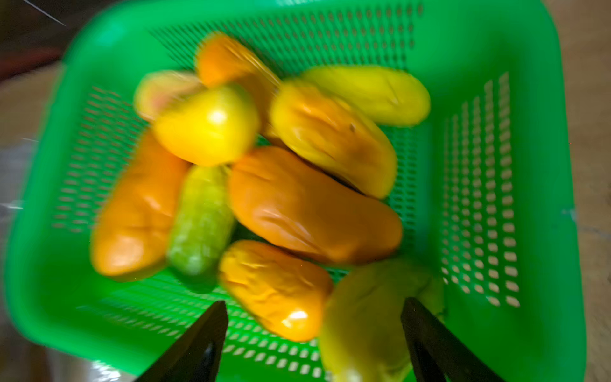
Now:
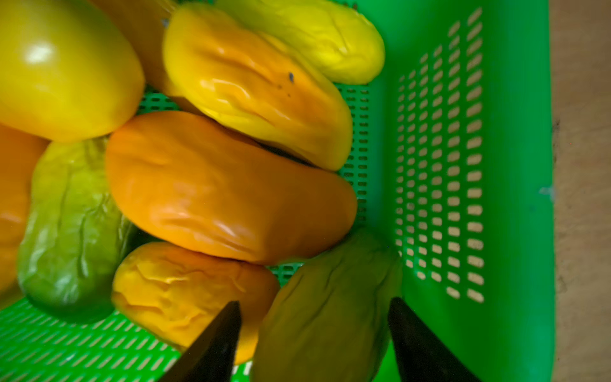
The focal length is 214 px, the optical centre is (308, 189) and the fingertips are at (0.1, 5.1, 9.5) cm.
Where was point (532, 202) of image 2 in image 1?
[555, 221]
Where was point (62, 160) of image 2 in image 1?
[200, 178]
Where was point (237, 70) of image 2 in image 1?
[317, 123]
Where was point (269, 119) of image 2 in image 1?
[332, 156]
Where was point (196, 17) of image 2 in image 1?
[296, 90]
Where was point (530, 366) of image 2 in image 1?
[561, 361]
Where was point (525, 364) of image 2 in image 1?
[560, 361]
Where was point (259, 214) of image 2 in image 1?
[327, 223]
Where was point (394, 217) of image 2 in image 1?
[440, 238]
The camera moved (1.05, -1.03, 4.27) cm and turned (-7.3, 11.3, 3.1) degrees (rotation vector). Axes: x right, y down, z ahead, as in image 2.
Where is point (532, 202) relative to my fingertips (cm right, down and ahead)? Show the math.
Match in image 1: (555, 221)
Lens distortion: small
Corrected for the turn = (555, 221) rotated by (7.3, -11.3, -3.1) degrees = (473, 180)
Disparity in x = 473 − 532 = -59 px
Pixels from centre = 473 − 308 = 165 px
Depth = (focal length × move right − pixels from centre × move ahead) / disparity = (214 × 1.05 − 165 × 4.27) / (-59) = (224.7 − 704.55) / (-59) = -479.85 / (-59) = 8.1 cm
Right of the camera = (x − centre x) × depth / focal length = (532 − 308) × 8.1 / 214 = 8.5 cm
Down from the camera = (y − centre y) × depth / focal length = (202 − 189) × 8.1 / 214 = 0.5 cm
From the fingertips = (right, down, depth) − fingertips = (8.5, 0.5, 8.1) − (0.1, 5.1, 9.5) = (8.4, -4.6, -1.4) cm
Between the fingers? no
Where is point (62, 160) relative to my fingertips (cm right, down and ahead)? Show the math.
Match in image 1: (200, 178)
Lens distortion: small
Corrected for the turn = (200, 178) rotated by (7.3, -11.3, -3.1) degrees = (137, 155)
Disparity in x = 137 − 62 = 75 px
Pixels from centre = 137 − 308 = -171 px
Depth = (focal length × move right − pixels from centre × move ahead) / disparity = (214 × 1.05 − (-171) × 4.27) / 75 = (224.7 − (-730.17)) / 75 = 954.87 / 75 = 12.7 cm
Right of the camera ≈ -14.7 cm
Down from the camera ≈ -1.6 cm
From the fingertips = (right, down, depth) − fingertips = (-14.7, -1.6, 12.7) − (0.1, 5.1, 9.5) = (-14.8, -6.7, 3.2) cm
Between the fingers? no
